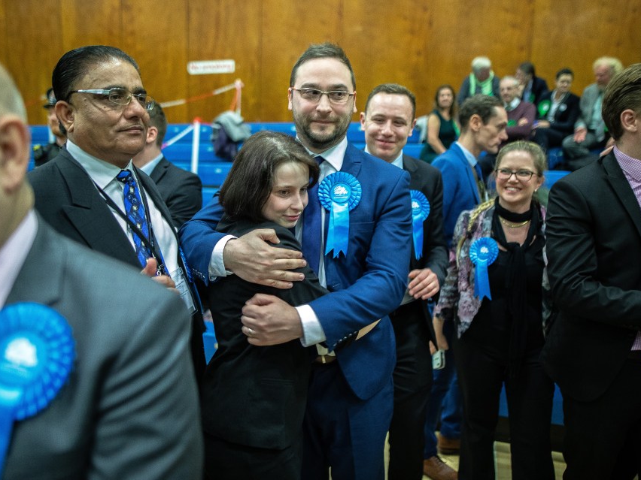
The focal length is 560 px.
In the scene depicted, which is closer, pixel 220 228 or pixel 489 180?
pixel 220 228

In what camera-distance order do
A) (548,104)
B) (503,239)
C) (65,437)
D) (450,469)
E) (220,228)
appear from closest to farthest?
(65,437)
(220,228)
(503,239)
(450,469)
(548,104)

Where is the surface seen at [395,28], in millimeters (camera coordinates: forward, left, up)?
(8506, -1142, 3224)

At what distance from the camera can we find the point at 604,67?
6164 mm

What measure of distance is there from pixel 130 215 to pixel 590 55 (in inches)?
311

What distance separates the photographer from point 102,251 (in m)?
1.36

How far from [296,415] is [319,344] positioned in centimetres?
22

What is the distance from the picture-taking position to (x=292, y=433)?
1.47m

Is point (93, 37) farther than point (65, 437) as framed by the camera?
Yes

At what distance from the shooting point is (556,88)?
6.59 metres

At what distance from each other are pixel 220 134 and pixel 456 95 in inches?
131

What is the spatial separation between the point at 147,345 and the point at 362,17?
8.67 m

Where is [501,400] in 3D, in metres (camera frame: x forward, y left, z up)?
(3.23, -1.05, -0.93)

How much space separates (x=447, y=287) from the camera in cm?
265

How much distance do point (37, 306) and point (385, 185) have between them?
46.9 inches

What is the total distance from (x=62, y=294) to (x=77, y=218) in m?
0.66

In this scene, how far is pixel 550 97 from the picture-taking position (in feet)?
21.4

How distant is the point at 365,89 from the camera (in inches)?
349

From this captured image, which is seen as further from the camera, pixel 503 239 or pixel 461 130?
pixel 461 130

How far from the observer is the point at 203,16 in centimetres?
924

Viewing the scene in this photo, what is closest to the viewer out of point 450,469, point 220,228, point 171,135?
point 220,228

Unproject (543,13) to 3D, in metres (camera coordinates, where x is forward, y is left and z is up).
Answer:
(7.82, -3.13, 3.19)

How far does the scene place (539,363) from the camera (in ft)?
7.61
